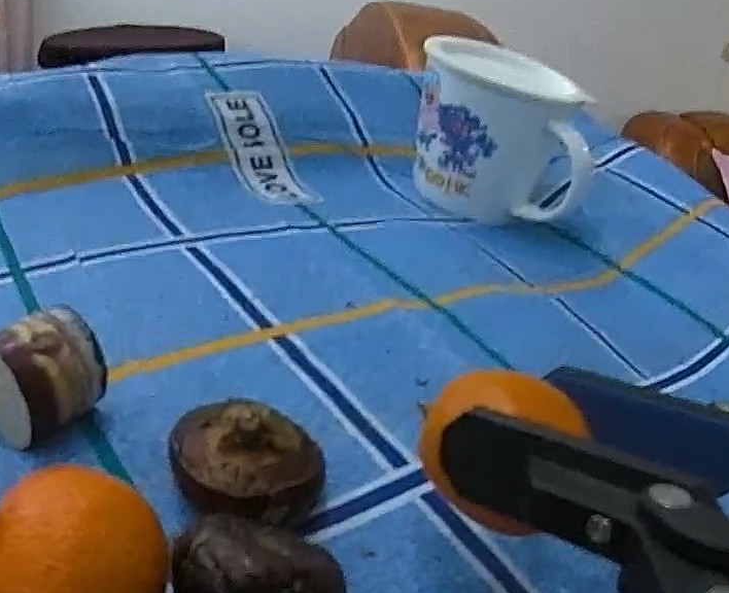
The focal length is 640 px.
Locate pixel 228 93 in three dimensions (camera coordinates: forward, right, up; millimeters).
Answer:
(368, -77, 128)

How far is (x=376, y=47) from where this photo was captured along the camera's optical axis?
58.20 inches

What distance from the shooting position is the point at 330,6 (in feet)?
7.422

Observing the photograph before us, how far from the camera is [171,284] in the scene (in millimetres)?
245

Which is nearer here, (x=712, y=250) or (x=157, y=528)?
(x=157, y=528)

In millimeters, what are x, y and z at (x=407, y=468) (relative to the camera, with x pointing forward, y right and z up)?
(183, 13, -51)

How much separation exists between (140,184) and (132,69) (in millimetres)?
88

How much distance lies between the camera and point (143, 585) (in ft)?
0.335

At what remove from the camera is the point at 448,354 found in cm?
23.9

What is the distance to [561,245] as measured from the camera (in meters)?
0.376

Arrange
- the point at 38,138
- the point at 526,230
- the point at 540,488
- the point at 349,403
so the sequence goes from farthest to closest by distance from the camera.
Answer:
the point at 526,230 > the point at 38,138 > the point at 349,403 > the point at 540,488

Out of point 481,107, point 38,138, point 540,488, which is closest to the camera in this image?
point 540,488

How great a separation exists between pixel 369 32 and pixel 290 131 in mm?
1320

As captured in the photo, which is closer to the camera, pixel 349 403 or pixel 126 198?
pixel 349 403

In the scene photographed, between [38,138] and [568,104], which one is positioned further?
[568,104]

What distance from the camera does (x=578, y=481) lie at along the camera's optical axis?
0.100 meters

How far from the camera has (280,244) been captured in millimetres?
294

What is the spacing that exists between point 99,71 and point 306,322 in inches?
8.68

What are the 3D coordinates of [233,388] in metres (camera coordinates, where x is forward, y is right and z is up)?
(0.199, -0.042, -0.029)

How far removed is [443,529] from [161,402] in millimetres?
94

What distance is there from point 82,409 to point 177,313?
0.225 ft

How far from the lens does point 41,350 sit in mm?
154

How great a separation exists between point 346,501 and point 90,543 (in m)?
0.084
